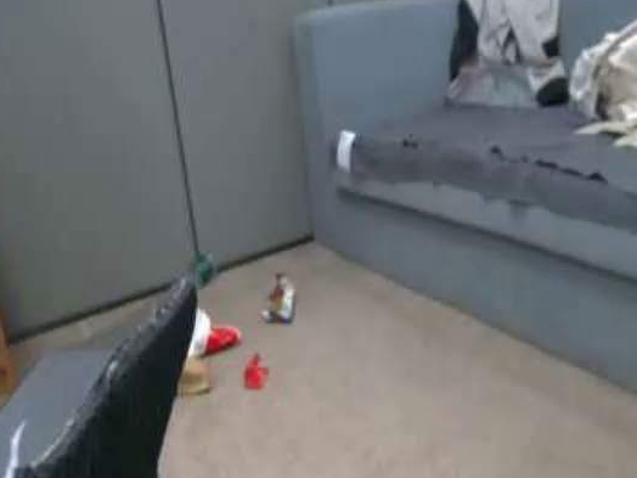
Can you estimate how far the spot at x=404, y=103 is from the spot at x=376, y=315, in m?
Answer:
Estimated: 0.64 meters.
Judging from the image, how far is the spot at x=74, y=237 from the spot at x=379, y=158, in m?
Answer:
Approximately 0.89 meters.
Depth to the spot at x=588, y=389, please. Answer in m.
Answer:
About 1.03 meters from the camera.
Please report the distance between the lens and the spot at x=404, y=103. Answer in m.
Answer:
The camera is 1.88 meters from the spot at x=404, y=103.
